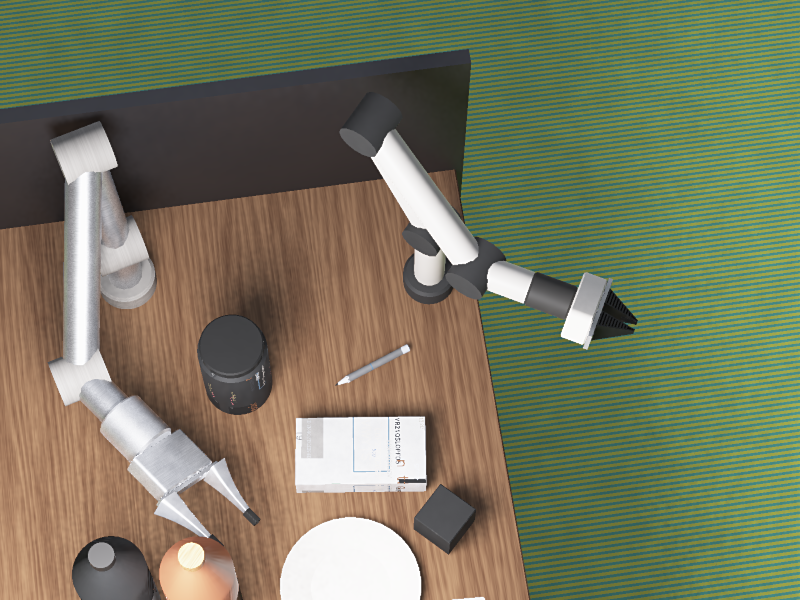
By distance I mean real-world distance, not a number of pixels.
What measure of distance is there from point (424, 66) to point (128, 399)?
1.826 ft

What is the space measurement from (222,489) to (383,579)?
0.787 ft

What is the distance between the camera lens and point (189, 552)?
2435 millimetres

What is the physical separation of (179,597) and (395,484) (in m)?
0.385

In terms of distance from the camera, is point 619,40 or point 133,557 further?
point 619,40

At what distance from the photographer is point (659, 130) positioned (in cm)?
366.8

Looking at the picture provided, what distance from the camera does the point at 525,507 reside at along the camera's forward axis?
3.421 metres

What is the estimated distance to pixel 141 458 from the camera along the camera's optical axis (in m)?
2.647

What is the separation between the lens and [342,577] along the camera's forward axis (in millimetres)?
2739

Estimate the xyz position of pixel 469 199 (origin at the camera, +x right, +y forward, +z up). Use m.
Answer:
(0.118, 3.619, 0.170)

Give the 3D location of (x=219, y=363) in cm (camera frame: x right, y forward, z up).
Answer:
(-22.7, 268.6, -8.0)

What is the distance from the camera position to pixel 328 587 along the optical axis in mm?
2734

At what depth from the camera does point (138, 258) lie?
2761 millimetres

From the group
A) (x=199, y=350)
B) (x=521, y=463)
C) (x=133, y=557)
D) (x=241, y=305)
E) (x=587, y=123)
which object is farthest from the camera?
(x=587, y=123)

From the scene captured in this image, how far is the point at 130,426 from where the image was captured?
265.9cm

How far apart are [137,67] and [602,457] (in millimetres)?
1052

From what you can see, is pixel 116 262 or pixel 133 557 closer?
pixel 133 557
